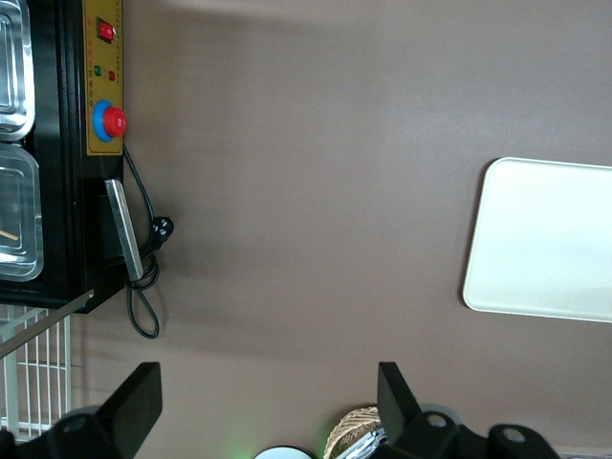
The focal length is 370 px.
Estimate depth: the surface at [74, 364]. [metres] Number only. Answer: 0.671
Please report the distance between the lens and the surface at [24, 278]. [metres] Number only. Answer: 0.462
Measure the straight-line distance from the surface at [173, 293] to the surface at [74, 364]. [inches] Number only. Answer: 9.4
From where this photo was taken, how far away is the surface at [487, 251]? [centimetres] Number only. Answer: 59.7
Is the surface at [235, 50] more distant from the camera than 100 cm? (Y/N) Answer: N.
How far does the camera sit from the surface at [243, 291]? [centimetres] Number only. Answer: 63.0
